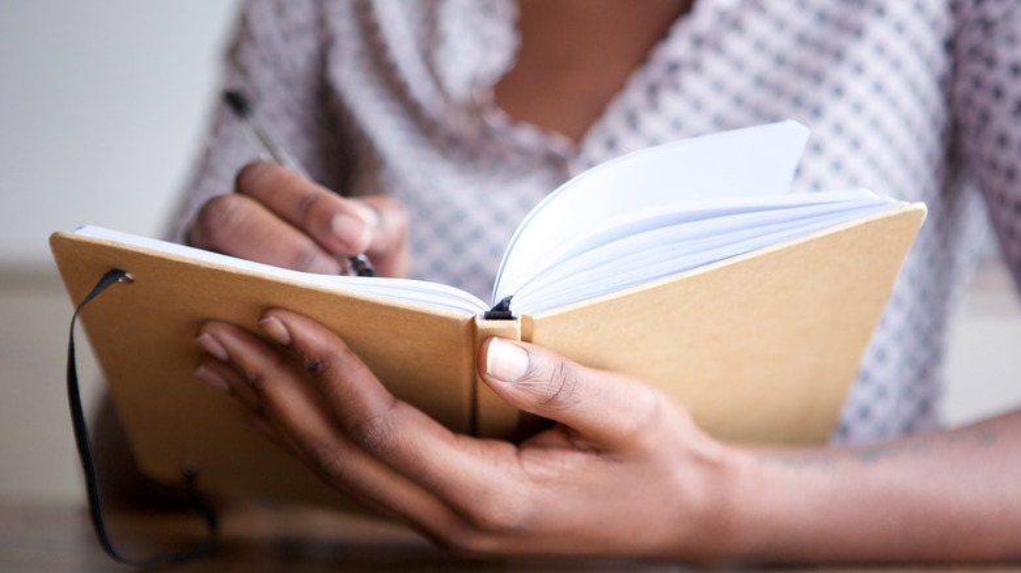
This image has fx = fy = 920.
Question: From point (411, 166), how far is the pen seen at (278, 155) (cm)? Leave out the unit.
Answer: 13.2

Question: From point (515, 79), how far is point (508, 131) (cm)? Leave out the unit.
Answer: 5.5

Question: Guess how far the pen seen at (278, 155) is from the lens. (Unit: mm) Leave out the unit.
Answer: 376

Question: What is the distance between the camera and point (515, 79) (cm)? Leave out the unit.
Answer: 51.3

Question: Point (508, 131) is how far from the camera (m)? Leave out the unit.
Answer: 0.472

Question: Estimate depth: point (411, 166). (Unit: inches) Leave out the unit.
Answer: 19.7

